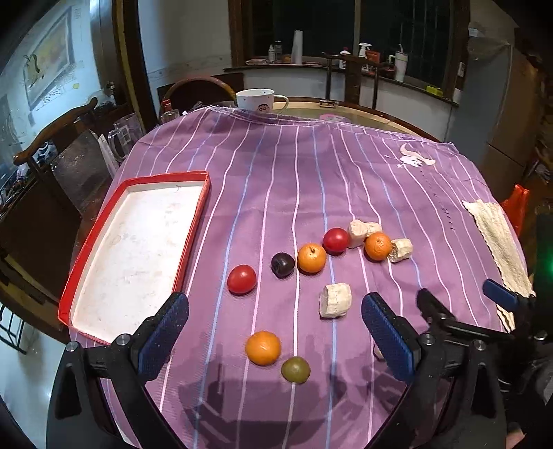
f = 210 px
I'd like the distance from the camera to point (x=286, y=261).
Point (x=286, y=261) appears at a camera distance of 23.9 cm.

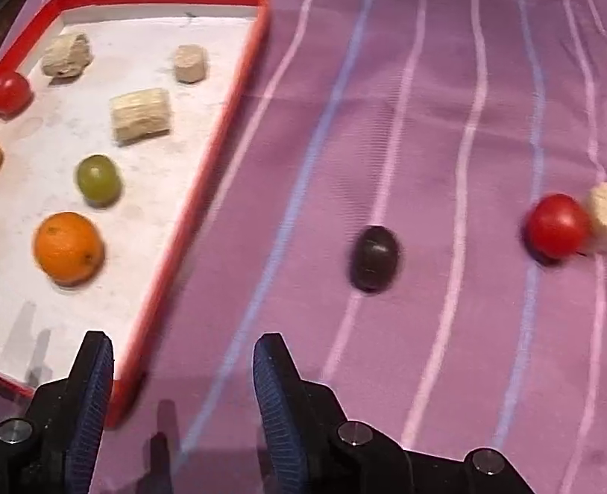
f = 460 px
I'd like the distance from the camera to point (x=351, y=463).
Point (x=351, y=463) appears at a camera distance of 7.6 cm.

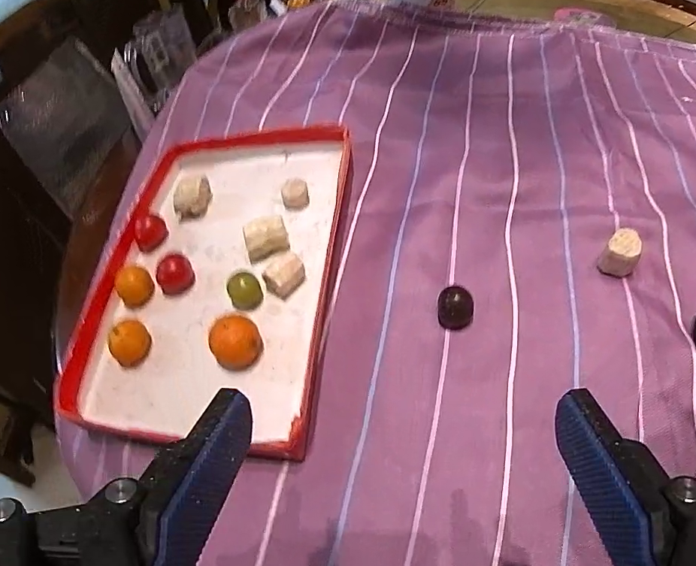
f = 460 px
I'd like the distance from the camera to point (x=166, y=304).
Point (x=166, y=304) appears at a camera distance of 36.4 cm.

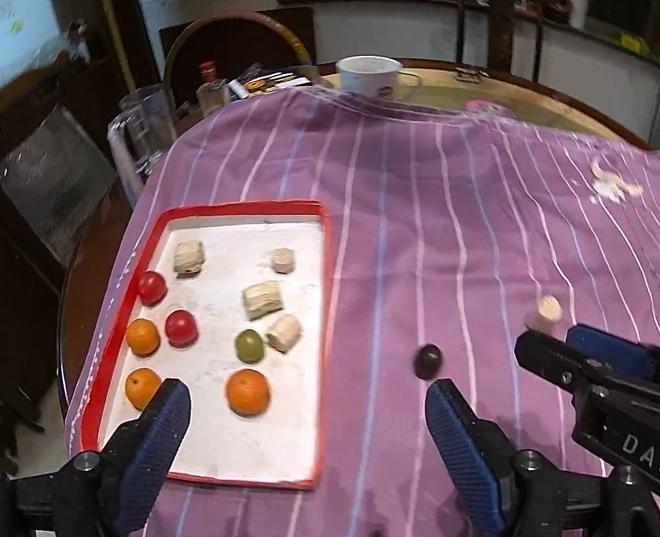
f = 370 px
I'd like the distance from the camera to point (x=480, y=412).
Point (x=480, y=412) appears at a camera distance of 27.5 cm.

